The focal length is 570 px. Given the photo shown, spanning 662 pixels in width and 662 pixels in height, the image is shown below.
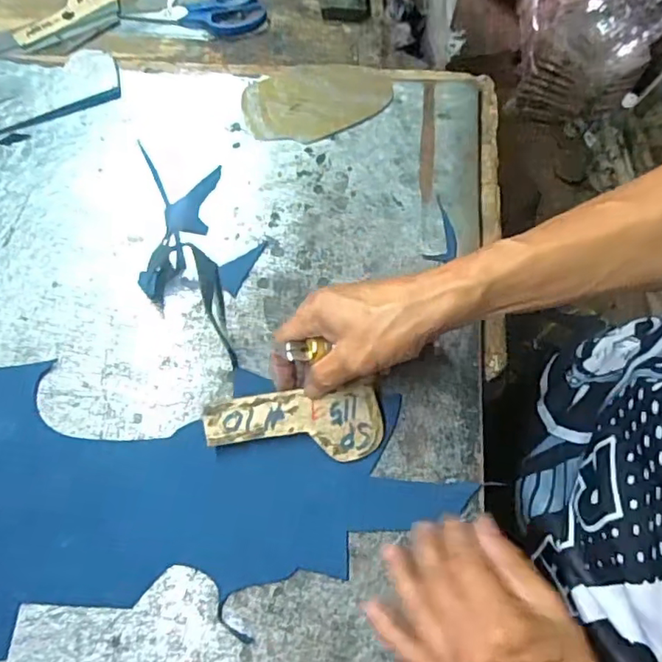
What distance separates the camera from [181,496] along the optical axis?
41.7cm

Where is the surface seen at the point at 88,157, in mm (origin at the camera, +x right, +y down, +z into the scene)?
(-229, -164, 538)

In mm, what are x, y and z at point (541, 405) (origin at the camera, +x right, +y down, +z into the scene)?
(201, 72, 544)

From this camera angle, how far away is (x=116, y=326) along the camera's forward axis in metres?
0.471

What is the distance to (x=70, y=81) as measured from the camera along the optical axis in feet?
1.866

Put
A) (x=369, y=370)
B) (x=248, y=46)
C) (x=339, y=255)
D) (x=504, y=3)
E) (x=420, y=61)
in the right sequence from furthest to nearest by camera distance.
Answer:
1. (x=504, y=3)
2. (x=420, y=61)
3. (x=248, y=46)
4. (x=339, y=255)
5. (x=369, y=370)

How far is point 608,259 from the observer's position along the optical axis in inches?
13.86

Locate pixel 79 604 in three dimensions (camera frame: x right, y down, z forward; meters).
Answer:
(-0.173, 0.187, 0.390)

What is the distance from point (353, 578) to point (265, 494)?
0.281 feet

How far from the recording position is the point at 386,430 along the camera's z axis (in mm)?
439

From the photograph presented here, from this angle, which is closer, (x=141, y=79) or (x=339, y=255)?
(x=339, y=255)

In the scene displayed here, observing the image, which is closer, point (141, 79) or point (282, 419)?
point (282, 419)

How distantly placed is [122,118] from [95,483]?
13.74 inches

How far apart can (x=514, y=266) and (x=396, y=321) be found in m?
0.080

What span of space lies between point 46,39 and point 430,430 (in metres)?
0.586

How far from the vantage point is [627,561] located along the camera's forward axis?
1.077 feet

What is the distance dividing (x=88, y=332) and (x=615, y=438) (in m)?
0.402

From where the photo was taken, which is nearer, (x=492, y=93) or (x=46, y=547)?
(x=46, y=547)

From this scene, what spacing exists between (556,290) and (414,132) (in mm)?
251

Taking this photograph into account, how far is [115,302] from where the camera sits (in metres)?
0.480

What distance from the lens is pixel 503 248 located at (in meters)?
0.356

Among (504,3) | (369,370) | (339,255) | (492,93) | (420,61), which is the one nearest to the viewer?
(369,370)

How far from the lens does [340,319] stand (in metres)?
0.378
